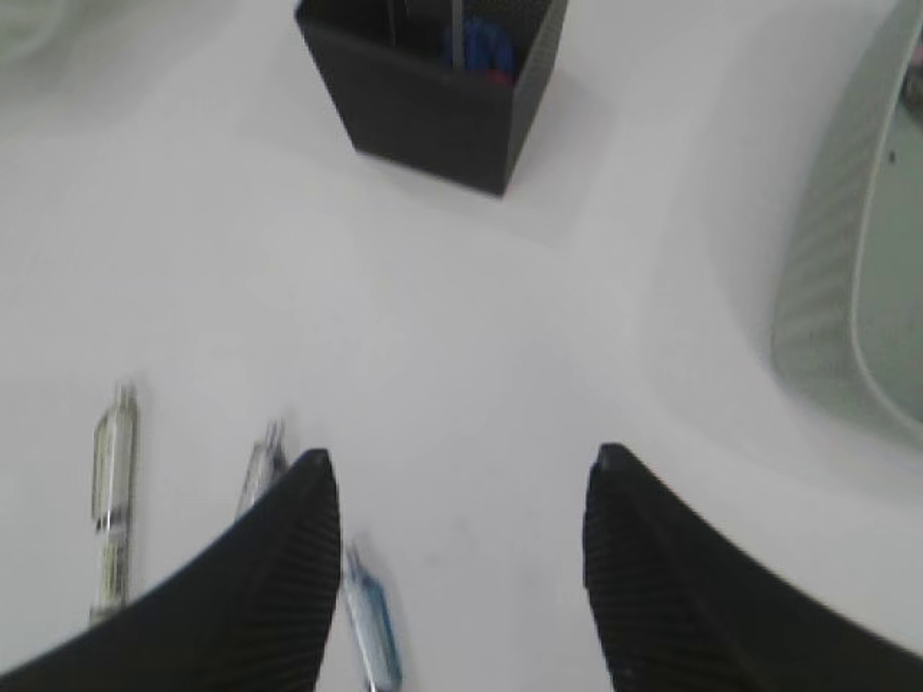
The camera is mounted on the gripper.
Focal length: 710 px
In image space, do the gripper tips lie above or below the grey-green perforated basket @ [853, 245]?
The gripper tips appear below the grey-green perforated basket @ [853, 245] in the image.

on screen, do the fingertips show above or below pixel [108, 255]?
In the 2D image, the fingertips are below pixel [108, 255].

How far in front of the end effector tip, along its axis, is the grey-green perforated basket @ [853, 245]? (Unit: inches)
Counting only the direction the gripper points, the grey-green perforated basket @ [853, 245] is ahead of the jaw tips by 4.1 inches.

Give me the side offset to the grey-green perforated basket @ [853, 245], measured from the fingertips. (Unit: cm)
The off-center distance of the grey-green perforated basket @ [853, 245] from the gripper centerline is 12.2 centimeters to the right.

